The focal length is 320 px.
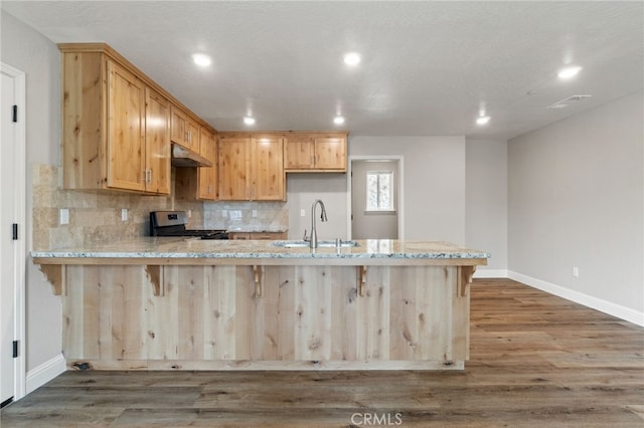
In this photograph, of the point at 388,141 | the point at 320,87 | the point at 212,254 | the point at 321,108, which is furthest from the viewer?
the point at 388,141

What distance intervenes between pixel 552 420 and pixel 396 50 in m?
2.61

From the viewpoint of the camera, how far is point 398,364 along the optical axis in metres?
2.44

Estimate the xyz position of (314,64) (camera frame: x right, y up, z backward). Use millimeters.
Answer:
(-62, 1228, -2652)

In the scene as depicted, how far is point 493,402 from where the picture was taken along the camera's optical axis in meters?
2.04

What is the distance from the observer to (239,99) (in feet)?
11.5

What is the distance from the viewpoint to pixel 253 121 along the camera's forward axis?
4.35 m

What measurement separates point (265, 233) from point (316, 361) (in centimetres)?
281

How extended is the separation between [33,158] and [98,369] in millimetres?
1585

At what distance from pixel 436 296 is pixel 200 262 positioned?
1704 millimetres

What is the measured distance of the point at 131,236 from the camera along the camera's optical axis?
132 inches

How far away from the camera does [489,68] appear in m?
2.76

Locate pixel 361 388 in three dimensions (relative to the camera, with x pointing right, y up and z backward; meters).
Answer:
(0.27, -1.19, -2.19)

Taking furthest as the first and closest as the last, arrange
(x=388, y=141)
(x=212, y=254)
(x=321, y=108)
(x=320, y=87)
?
(x=388, y=141), (x=321, y=108), (x=320, y=87), (x=212, y=254)

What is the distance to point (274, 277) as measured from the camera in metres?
2.42

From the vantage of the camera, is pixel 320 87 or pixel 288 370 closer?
pixel 288 370

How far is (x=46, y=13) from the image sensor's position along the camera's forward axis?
6.53 ft

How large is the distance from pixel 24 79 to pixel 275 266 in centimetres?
205

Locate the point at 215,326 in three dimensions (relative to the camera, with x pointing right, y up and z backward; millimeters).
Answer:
(-794, -839, -2414)

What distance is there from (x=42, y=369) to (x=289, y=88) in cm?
296

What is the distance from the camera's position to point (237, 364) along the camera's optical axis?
8.01ft

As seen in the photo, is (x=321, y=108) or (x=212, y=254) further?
(x=321, y=108)

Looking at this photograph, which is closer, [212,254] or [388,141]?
[212,254]
